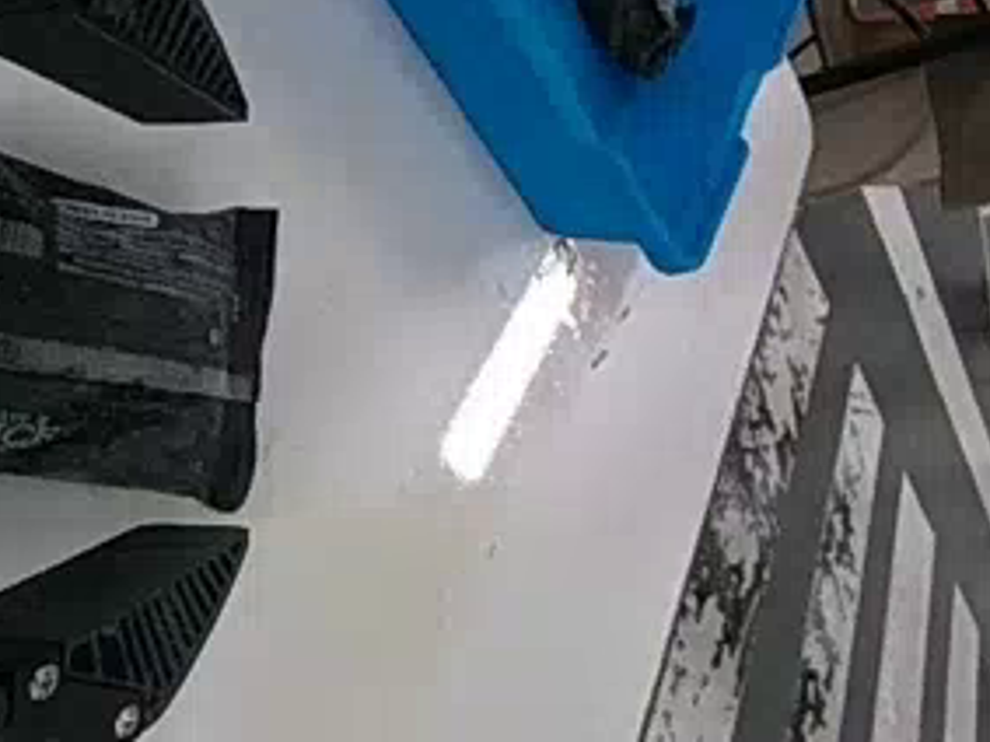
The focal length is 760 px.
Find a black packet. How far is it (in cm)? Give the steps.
Location: (82, 299)
Opposite edges: (45, 476), (82, 185)
Size in pixels = sqrt((82 - 45)^2 + (476 - 185)^2) = 293 px
Actual size ≈ 7.4 cm
Distance from the camera = focal length * actual size / size in pixels = 760 * 7.4 / 293 = 19.2 cm
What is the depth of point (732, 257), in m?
0.544
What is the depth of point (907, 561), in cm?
329.3
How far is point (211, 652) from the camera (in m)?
0.227
